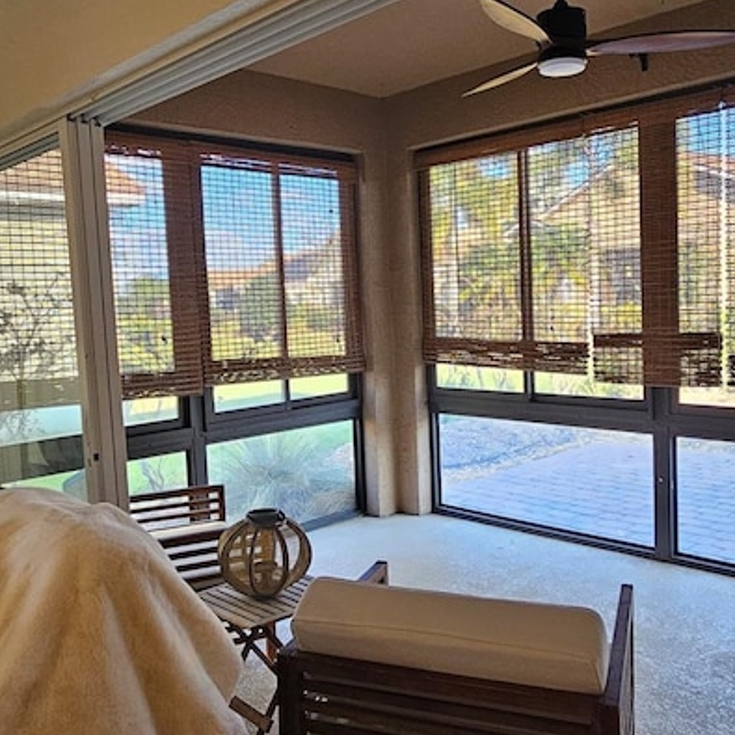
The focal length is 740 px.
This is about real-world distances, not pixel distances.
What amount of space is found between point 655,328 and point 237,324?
227 centimetres

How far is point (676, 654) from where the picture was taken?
2.94 meters

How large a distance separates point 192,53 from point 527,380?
3089mm

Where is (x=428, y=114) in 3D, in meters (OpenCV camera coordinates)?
(0.39, -1.60, 4.63)

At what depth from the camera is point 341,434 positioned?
4.98 m

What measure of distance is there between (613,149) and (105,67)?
2.70m

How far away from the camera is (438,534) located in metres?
4.56

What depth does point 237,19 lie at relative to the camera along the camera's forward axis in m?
1.74

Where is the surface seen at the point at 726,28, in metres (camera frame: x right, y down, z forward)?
(1.66, -1.57, 3.38)

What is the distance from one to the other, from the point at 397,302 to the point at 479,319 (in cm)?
64

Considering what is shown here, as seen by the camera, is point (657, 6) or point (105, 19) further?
point (657, 6)

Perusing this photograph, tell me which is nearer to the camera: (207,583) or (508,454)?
(207,583)

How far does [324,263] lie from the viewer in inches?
184

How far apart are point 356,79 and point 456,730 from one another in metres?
3.79

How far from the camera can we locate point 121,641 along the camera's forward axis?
1351 mm

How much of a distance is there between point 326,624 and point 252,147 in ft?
10.7

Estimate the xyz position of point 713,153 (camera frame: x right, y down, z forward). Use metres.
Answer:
(1.65, -1.02, 3.49)

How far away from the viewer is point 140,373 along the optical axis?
3.83 meters

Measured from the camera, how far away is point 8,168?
9.66ft

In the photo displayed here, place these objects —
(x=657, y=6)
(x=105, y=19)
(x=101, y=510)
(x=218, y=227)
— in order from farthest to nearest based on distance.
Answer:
(x=218, y=227)
(x=657, y=6)
(x=105, y=19)
(x=101, y=510)

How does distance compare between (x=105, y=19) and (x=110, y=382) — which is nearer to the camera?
(x=105, y=19)

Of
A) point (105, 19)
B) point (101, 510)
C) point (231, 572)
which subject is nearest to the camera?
point (101, 510)

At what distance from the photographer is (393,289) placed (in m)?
4.97
